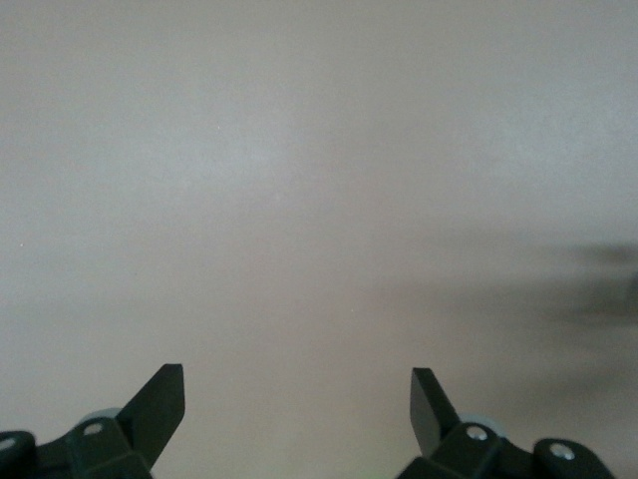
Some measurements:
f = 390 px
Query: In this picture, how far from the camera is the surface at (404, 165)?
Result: Roughly 0.575 meters.
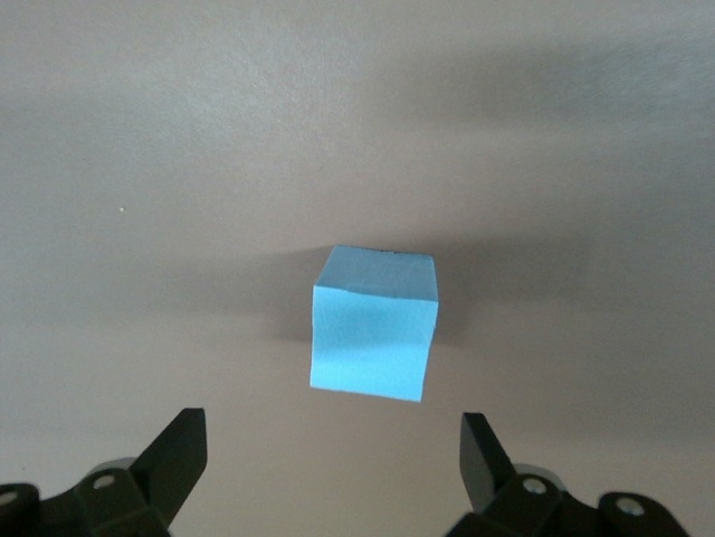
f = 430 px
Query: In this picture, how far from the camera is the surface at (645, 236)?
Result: Roughly 0.231 meters.
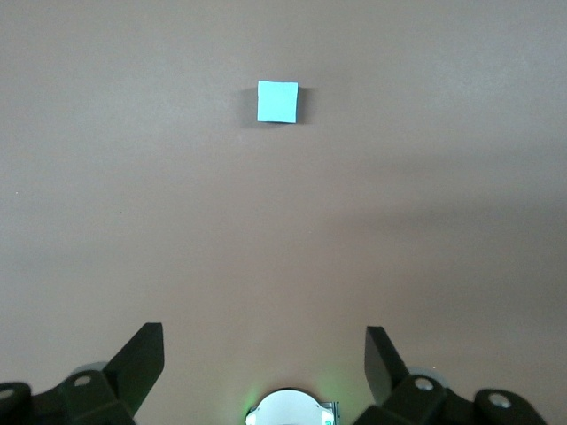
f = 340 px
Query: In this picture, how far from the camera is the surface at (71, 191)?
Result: Roughly 0.631 meters.
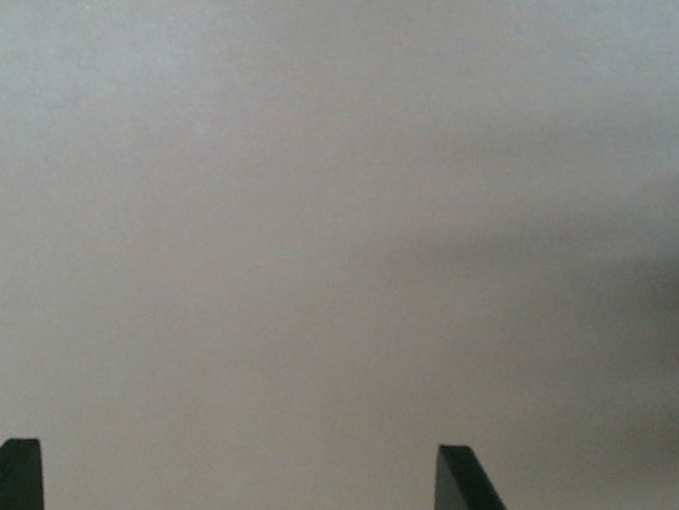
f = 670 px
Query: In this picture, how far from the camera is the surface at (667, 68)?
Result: Roughly 0.573 meters.
